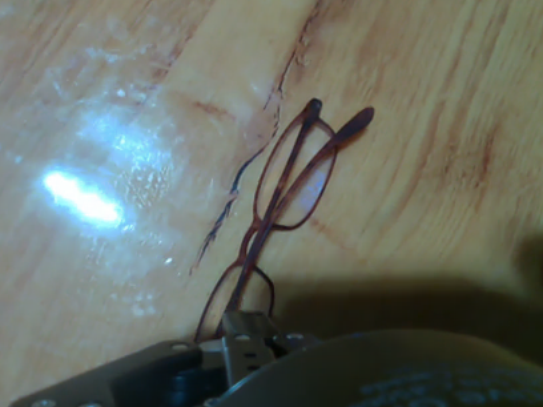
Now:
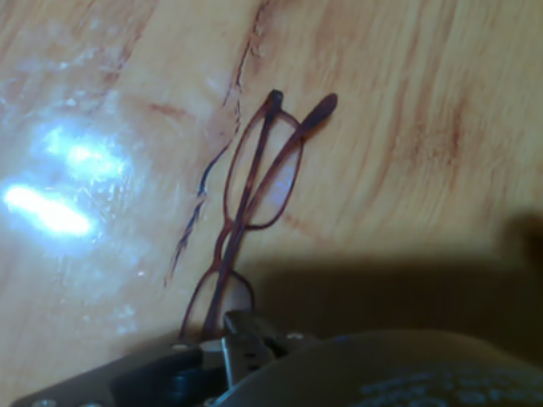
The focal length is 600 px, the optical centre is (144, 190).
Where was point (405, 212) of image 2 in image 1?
[429, 228]
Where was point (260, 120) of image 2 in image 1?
[297, 126]
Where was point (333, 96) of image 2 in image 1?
[370, 109]
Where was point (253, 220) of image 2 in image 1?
[281, 220]
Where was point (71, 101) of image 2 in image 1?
[120, 92]
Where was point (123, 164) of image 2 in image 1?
[163, 155]
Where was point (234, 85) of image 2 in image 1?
[276, 91]
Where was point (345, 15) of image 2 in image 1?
[390, 34]
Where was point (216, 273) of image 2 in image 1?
[240, 267]
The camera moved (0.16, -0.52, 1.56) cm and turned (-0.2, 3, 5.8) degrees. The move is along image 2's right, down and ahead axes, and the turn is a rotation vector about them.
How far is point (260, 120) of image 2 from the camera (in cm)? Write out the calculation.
In image 1: (297, 126)
Lens distortion: small
Without the rotation = (297, 126) rotated by (0.2, -3, -5.8) degrees = (257, 111)
Parallax in y = 111 - 120 = -9 px, too small to triangulate
Estimated depth ≈ 25.3 cm
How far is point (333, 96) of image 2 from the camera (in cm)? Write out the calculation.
In image 1: (370, 109)
Lens distortion: small
Without the rotation = (370, 109) rotated by (0.2, -3, -5.8) degrees = (326, 88)
Parallax in y = 88 - 96 = -8 px, too small to triangulate
Estimated depth ≈ 25.3 cm
